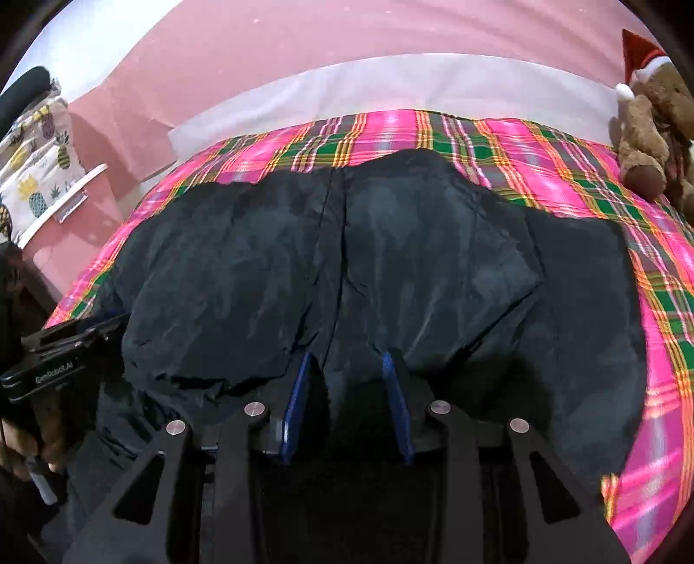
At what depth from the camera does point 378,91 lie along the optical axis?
1.665ft

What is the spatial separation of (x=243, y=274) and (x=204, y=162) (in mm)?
624

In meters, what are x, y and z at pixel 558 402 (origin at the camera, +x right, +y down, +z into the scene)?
(0.093, 0.049, 0.081)

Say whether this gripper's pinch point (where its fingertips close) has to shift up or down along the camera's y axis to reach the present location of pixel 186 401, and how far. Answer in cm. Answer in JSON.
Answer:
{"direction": "down", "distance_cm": 2.2}

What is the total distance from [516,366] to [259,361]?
12.2 cm

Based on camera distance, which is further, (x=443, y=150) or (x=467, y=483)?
(x=443, y=150)

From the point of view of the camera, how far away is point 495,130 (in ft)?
1.358

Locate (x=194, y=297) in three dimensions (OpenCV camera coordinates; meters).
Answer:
(-0.087, 0.004, 0.138)

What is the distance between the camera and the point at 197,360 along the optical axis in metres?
0.118

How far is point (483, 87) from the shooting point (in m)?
0.418

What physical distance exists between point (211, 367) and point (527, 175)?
0.440 metres

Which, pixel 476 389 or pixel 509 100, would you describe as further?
pixel 509 100

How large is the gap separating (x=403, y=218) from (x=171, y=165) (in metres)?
1.091

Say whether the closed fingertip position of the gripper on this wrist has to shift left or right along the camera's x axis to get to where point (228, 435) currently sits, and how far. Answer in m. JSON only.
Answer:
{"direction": "left", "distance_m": 0.032}

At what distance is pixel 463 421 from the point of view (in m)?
0.064

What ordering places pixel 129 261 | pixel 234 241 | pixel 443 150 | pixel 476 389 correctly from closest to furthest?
pixel 476 389 < pixel 234 241 < pixel 129 261 < pixel 443 150

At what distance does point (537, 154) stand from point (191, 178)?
0.730m

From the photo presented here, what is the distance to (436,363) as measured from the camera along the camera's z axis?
112mm

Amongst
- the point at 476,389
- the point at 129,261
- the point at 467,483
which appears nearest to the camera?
the point at 467,483

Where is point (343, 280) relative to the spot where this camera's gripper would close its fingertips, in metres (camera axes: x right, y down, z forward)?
(-0.002, -0.042, 0.003)

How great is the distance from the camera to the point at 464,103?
46.9 cm

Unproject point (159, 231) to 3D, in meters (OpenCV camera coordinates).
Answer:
(-0.167, -0.054, 0.195)

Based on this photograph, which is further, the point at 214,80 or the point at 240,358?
the point at 214,80

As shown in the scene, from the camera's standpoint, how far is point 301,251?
133 mm

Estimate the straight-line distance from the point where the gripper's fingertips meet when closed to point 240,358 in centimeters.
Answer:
5.3

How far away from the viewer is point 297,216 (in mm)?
147

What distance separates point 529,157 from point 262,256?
468 mm
